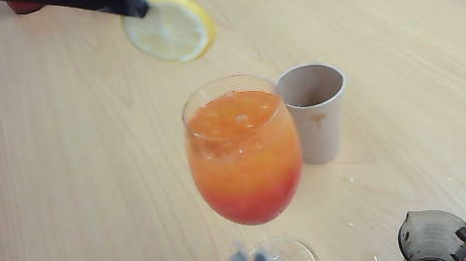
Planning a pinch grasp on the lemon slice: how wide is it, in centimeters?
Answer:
3.8 centimetres
